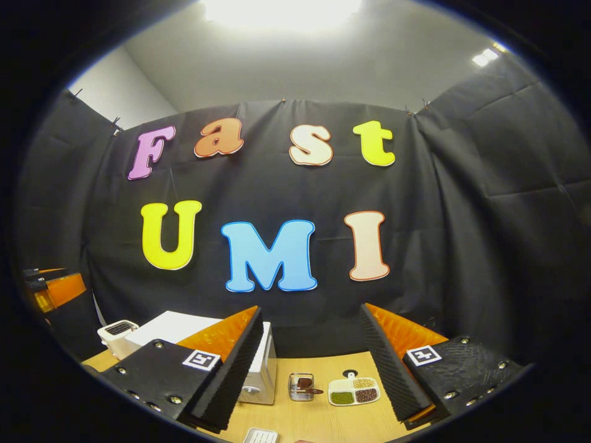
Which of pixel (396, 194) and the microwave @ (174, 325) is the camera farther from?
Looks like pixel (396, 194).

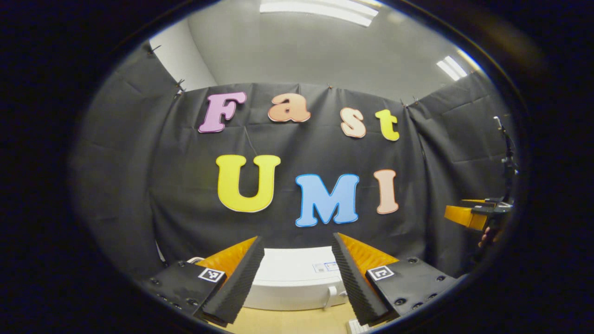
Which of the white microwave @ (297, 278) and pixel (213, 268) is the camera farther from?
Looks like the white microwave @ (297, 278).

